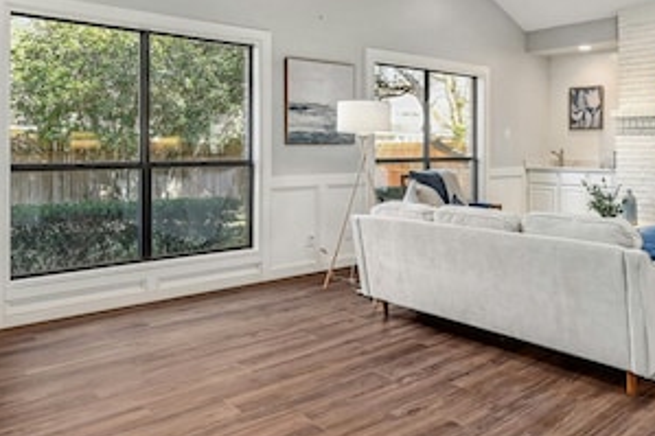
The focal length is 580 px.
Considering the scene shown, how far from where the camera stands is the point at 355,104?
4863 millimetres

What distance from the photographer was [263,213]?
5290 millimetres

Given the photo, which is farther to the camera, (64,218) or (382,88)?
(382,88)

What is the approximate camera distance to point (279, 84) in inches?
207

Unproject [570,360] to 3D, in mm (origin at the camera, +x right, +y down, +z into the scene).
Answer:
(1402, 803, 3264)

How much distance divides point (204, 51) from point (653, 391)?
4085 mm

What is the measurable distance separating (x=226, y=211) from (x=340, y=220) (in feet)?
3.76

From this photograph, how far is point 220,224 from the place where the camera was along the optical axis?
520cm

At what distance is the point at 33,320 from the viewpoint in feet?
14.2

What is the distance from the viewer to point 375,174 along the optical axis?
20.2ft

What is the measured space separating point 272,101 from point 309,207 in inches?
41.5

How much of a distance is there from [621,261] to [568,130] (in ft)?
18.8

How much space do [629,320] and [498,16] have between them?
5.44 m

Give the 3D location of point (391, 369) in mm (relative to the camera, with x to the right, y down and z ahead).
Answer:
(369, 809, 3250)

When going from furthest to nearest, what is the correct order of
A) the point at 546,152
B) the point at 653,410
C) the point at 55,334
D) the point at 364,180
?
1. the point at 546,152
2. the point at 364,180
3. the point at 55,334
4. the point at 653,410

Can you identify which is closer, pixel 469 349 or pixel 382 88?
pixel 469 349

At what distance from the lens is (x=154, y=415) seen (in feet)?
9.39

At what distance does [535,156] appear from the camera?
7.84 meters

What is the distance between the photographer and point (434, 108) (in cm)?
670

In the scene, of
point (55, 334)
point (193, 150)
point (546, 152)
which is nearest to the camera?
point (55, 334)

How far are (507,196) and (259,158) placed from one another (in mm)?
3747

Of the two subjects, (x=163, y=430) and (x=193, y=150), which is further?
(x=193, y=150)

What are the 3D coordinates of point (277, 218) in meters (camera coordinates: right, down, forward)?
(-0.42, -0.03, 5.39)
